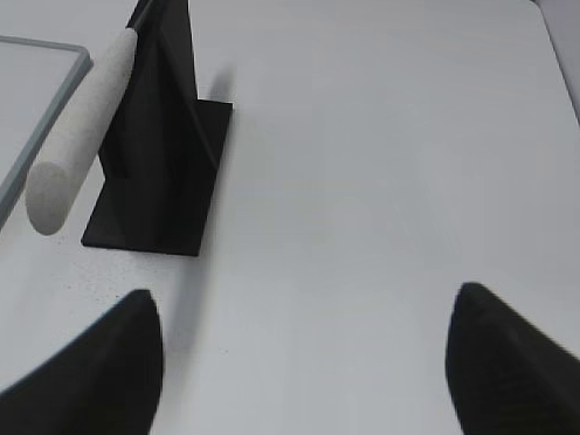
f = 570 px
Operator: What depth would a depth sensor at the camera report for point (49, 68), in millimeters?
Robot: 503mm
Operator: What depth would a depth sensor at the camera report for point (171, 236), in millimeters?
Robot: 406mm
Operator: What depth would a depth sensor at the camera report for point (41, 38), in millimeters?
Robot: 534mm
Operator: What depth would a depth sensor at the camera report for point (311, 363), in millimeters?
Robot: 357mm
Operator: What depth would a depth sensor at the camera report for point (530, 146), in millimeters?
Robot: 488mm
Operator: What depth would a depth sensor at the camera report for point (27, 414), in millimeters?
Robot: 77mm
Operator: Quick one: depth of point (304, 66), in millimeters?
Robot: 542mm
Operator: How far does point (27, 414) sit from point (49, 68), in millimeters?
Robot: 484mm
